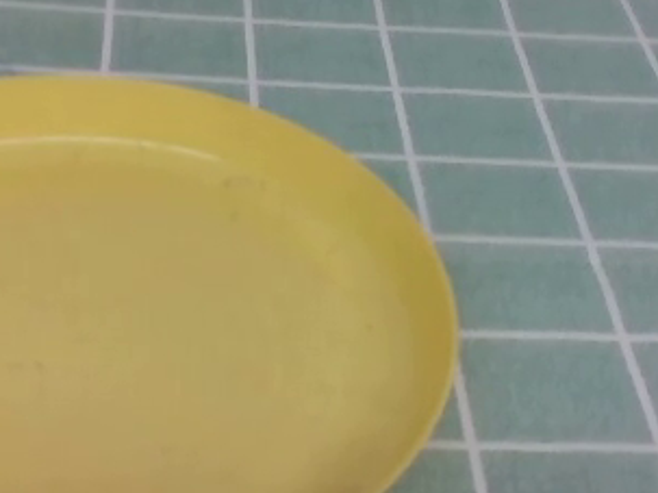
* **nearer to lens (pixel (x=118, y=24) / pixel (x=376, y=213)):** pixel (x=376, y=213)
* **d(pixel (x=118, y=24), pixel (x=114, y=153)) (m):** 0.077
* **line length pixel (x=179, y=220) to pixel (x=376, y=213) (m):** 0.056
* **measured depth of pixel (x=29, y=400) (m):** 0.311
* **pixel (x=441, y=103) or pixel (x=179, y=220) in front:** pixel (x=179, y=220)
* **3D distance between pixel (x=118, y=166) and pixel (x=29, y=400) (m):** 0.094
